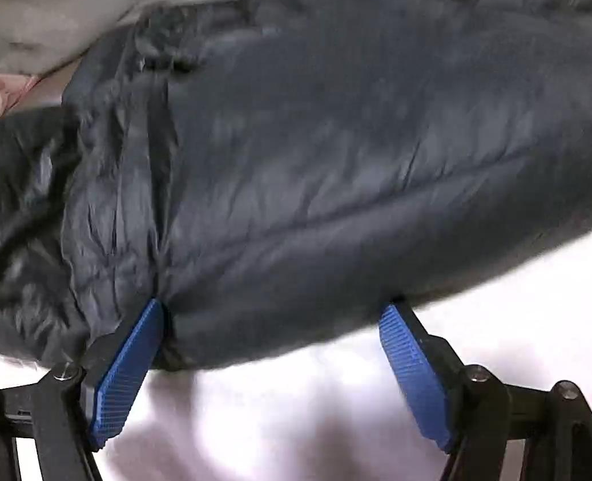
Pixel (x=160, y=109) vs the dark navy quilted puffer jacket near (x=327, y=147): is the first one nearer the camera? no
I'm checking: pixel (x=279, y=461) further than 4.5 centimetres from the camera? yes
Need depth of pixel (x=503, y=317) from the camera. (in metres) 0.110 metres
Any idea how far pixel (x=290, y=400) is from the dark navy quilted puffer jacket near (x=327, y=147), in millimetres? 83 millimetres
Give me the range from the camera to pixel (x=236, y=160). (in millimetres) 118 millimetres
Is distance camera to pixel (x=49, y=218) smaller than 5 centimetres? no
